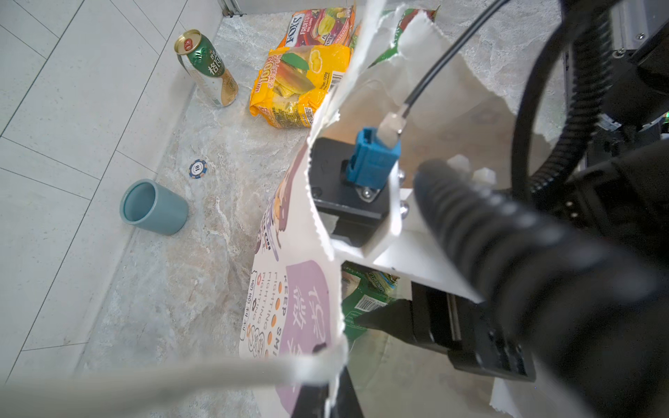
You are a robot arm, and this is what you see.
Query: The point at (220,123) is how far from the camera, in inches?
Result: 19.9 in
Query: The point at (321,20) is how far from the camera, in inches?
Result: 19.1 in
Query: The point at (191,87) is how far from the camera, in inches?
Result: 22.3 in
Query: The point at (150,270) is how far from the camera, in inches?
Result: 17.0 in
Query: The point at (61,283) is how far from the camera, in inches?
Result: 16.1 in
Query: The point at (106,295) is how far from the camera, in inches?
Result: 17.3 in
